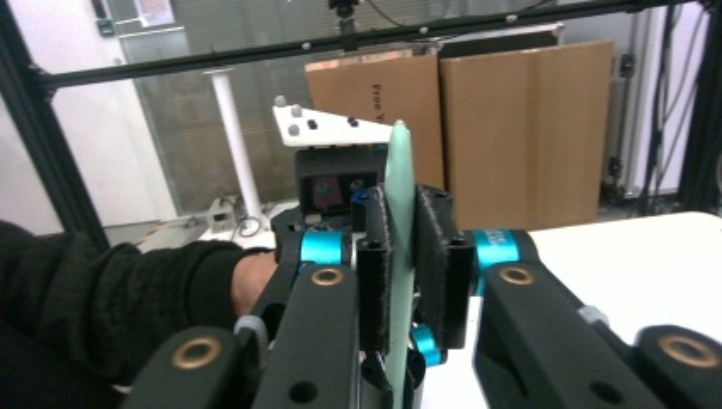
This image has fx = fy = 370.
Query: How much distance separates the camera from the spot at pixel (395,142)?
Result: 11.0 centimetres
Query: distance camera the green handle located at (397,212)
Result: 11.4 centimetres
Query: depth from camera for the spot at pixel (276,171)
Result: 259.4 centimetres
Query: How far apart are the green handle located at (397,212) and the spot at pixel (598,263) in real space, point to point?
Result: 48.7 centimetres
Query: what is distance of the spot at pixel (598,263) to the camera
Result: 48.7 centimetres
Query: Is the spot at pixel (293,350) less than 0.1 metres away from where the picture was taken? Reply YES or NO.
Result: YES
